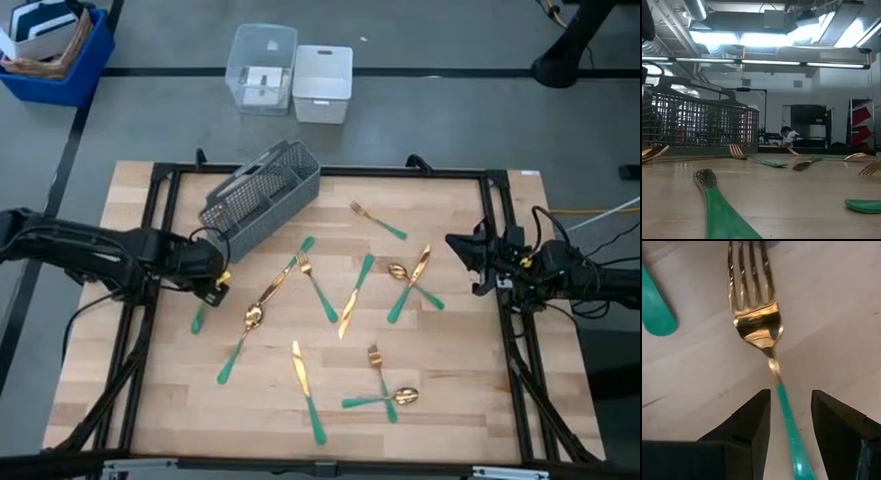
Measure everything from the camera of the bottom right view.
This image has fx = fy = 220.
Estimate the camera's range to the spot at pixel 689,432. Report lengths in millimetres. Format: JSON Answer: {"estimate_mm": 162}
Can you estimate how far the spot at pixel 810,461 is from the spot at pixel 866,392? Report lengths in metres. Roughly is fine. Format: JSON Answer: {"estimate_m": 0.07}
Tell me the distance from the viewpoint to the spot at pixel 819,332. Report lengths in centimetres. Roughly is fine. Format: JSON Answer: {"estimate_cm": 15}
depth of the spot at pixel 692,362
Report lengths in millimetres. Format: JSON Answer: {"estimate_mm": 153}
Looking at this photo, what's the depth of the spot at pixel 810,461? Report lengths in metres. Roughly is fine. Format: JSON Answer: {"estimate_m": 0.17}
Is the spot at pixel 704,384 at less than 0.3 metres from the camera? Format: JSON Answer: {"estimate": true}
